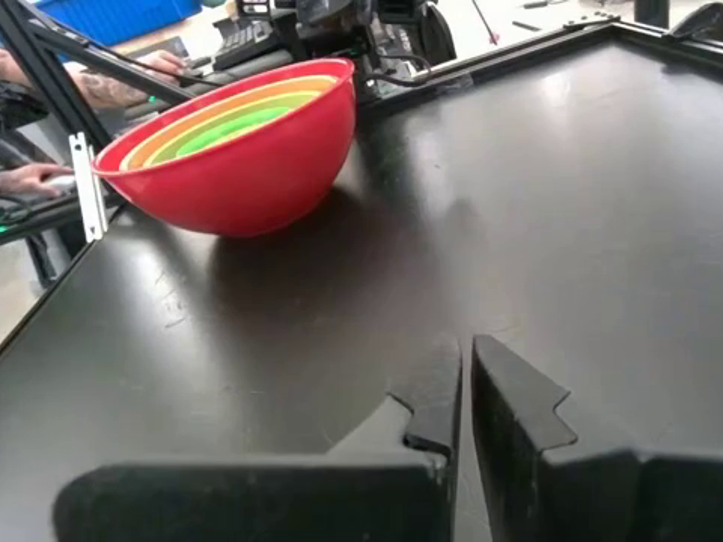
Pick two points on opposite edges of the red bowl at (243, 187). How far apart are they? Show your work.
Real span ≈ 22.0 cm
Edges: (127, 198), (354, 122)
Span in the image = √((354 − 127)² + (198 − 122)²) = 239 px
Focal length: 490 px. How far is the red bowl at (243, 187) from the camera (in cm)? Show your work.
Distance = focal length × real span / span in the image = 490 × 22.0 / 239 = 45.1 cm
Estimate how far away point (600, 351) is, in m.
0.254
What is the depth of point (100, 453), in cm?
29.9
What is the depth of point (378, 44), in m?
0.715
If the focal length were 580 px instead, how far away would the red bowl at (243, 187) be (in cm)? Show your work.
Distance = focal length × real span / span in the image = 580 × 22.0 / 239 = 53.4 cm
